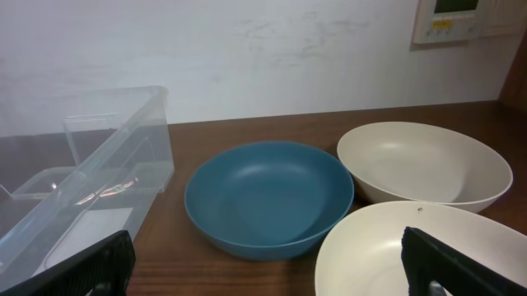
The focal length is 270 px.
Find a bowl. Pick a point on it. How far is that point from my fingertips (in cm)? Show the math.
Where the fingertips would meet: at (260, 245), depth ≈ 9.5 cm
Bowl: at (269, 191), depth ≈ 37.3 cm
Ahead = object depth − fingertip depth = 37.3 − 9.5 = 27.8 cm
Right of the fingertips ≈ 1.2 cm
Down from the fingertips ≈ 2.8 cm
Straight-line distance = √(ahead² + right² + down²) = √(27.8² + 1.2² + 2.8²) = 28.0 cm
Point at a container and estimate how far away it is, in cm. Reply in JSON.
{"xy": [86, 164], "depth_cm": 23.3}
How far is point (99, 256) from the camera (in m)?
0.08
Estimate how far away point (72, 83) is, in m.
0.58
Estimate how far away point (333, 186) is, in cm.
34.2
